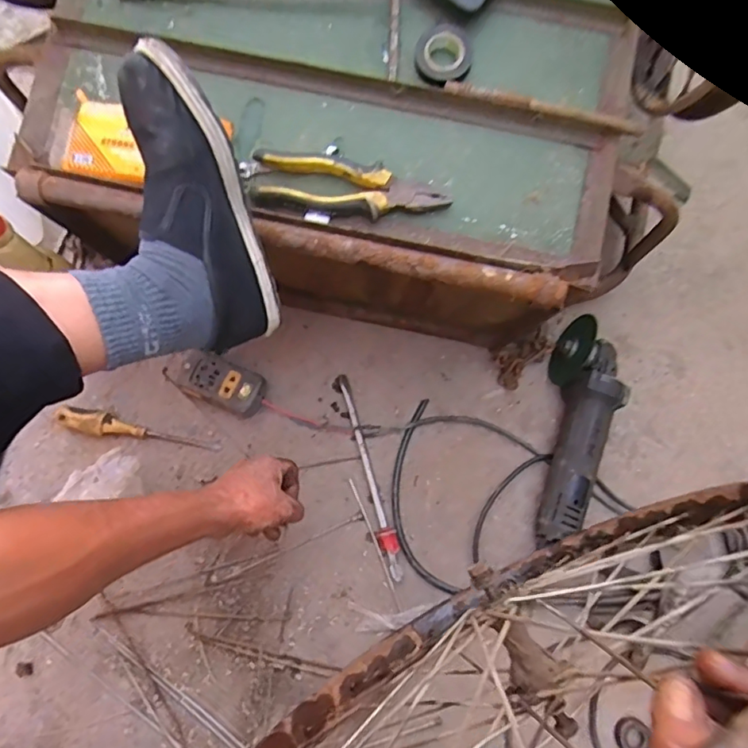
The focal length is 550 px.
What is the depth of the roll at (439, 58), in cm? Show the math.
Edge pixels: (443, 23), (443, 86)
Real size across the view ≈ 6.4 cm
Apparent size = 86 - 23 = 63 px
Distance = focal length × real size / apparent size = 550 × 6.4 / 63 = 55.9 cm
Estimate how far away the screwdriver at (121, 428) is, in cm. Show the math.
Edge pixels: (59, 423), (219, 446)
Real size across the view ≈ 21.5 cm
Apparent size = √((219 - 59)² + (446 - 423)²) = 162 px
Distance = focal length × real size / apparent size = 550 × 21.5 / 162 = 73.0 cm
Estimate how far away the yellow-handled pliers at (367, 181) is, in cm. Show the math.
Edge pixels: (256, 169), (450, 198)
Real size across the view ≈ 19.1 cm
Apparent size = √((450 - 256)² + (198 - 169)²) = 196 px
Distance = focal length × real size / apparent size = 550 × 19.1 / 196 = 53.6 cm
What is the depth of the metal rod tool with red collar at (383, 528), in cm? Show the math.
Edge pixels: (336, 377), (400, 581)
Real size across the view ≈ 28.3 cm
Apparent size = √((400 - 336)² + (581 - 377)²) = 214 px
Distance = focal length × real size / apparent size = 550 × 28.3 / 214 = 72.7 cm
